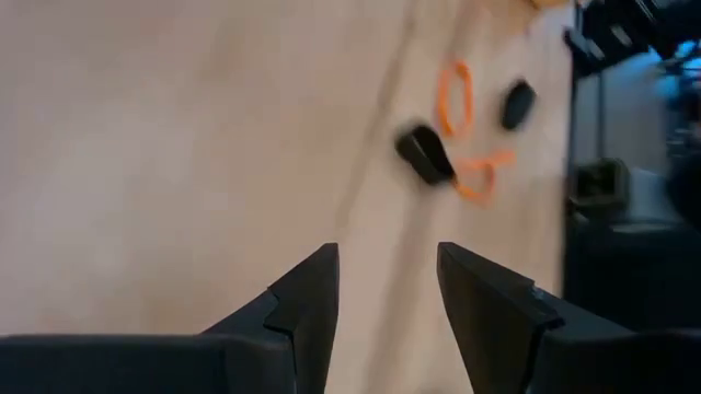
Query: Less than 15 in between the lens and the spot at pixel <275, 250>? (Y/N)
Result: Y
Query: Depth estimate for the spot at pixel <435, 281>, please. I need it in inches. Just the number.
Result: 9.9
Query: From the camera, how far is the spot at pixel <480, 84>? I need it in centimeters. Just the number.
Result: 32.9
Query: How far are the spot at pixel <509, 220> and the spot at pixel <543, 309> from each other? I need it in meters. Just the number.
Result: 0.268
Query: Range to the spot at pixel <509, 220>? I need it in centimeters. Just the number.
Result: 31.1
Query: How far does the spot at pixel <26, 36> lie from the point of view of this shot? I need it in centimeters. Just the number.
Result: 15.7
